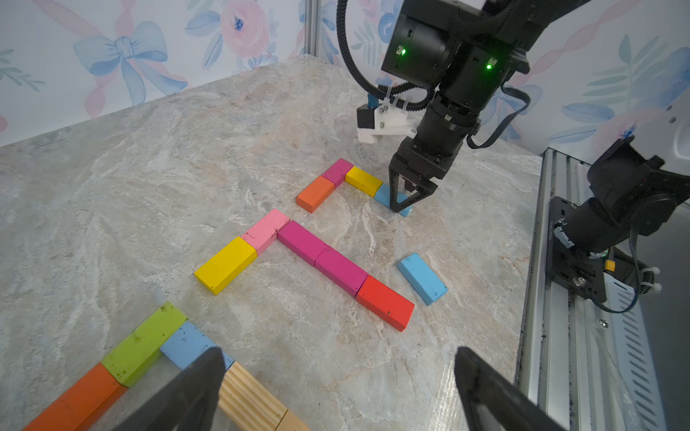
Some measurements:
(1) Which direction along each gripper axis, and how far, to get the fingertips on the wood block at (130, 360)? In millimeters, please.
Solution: left by 178 millimeters, down by 104 millimeters and forward by 70 millimeters
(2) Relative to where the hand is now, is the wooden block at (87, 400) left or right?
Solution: left
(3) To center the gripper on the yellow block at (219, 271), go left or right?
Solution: left
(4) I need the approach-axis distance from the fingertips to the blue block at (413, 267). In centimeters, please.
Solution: 18.2 centimeters
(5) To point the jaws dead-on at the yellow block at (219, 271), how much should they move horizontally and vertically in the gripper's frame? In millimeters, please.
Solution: left by 131 millimeters and down by 79 millimeters
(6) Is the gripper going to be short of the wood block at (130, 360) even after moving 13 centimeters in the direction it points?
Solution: no
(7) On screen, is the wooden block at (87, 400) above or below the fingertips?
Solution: below
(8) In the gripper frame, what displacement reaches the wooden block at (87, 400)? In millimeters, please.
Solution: left by 195 millimeters, down by 113 millimeters and forward by 44 millimeters
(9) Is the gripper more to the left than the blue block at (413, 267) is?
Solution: yes
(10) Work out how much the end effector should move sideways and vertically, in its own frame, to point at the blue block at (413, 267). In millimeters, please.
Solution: right by 92 millimeters and down by 99 millimeters
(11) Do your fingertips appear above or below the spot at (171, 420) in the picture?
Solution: above
